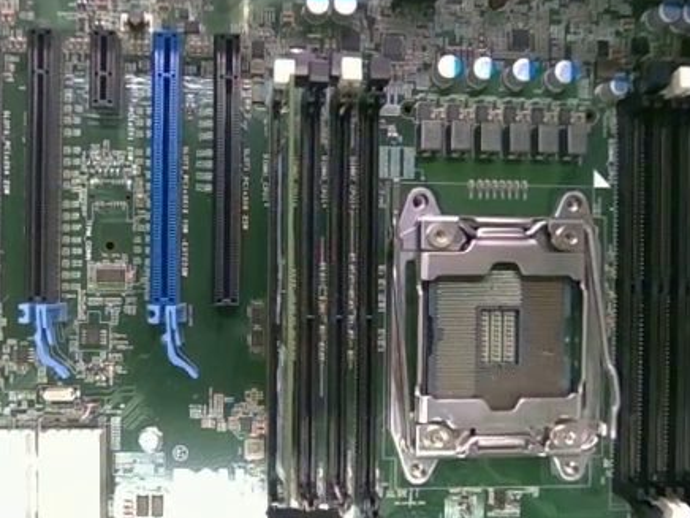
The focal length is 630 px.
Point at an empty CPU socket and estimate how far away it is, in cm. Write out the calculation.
Pixel: (497, 325)
Opposite edges: (503, 217), (503, 455)
Apparent size = 455 − 217 = 238 px
Physical size ≈ 8.3 cm
Depth = focal length × physical size ÷ apparent size = 630 × 8.3 ÷ 238 = 22.0 cm
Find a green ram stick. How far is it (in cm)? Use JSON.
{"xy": [279, 274], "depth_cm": 21.7}
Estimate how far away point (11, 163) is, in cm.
21.3
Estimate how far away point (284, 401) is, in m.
0.217
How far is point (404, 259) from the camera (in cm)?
21.9
